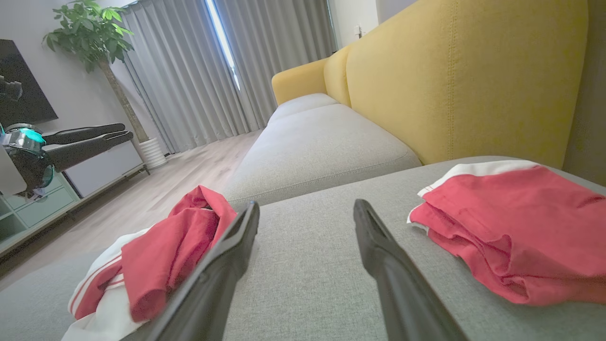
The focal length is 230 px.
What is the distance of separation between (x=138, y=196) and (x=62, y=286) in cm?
211.6

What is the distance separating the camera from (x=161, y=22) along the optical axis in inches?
120.32

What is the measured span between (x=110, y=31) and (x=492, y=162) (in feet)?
12.14

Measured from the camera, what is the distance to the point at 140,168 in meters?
2.73

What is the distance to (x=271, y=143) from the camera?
35.27 inches

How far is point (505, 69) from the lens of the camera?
43.1cm

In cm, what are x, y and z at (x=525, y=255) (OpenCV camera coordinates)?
(15.7, 4.6, 15.8)

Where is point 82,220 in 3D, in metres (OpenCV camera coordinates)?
(-1.889, 0.263, 1.931)

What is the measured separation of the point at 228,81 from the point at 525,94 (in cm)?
360.8

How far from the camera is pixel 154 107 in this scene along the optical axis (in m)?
3.50

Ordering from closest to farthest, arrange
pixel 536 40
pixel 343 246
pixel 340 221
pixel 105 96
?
pixel 343 246 < pixel 340 221 < pixel 536 40 < pixel 105 96

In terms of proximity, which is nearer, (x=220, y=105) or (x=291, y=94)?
(x=291, y=94)

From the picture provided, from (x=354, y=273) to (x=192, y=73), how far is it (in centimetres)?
393.6

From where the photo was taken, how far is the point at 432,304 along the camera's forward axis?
0.06m

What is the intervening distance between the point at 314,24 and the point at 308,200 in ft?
11.57

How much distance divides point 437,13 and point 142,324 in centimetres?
69.1

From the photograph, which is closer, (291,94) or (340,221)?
(340,221)

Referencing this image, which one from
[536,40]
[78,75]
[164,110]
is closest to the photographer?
[536,40]

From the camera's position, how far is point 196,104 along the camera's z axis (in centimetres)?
351.5

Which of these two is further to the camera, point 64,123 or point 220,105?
point 220,105

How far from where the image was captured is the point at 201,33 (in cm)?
312.9

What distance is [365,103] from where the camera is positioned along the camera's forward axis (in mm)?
1094

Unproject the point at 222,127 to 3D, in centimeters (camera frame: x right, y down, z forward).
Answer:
(-127.4, -98.1, 367.5)
